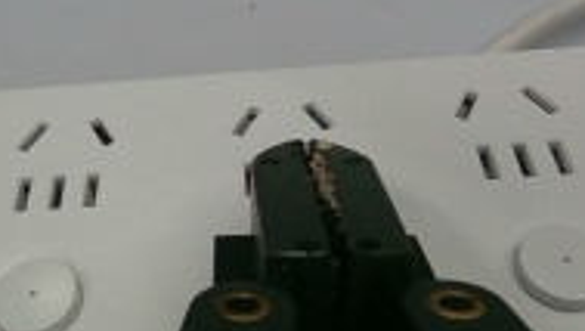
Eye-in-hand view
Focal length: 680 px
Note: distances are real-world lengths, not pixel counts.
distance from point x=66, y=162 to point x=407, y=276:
7.3 centimetres
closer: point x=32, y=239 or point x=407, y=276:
point x=407, y=276
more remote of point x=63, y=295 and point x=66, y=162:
point x=66, y=162
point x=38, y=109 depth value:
13.4 centimetres
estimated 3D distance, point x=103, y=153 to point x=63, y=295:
3.3 centimetres
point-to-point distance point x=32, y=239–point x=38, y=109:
3.5 centimetres
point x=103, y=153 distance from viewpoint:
12.5 centimetres
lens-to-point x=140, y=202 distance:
11.6 centimetres
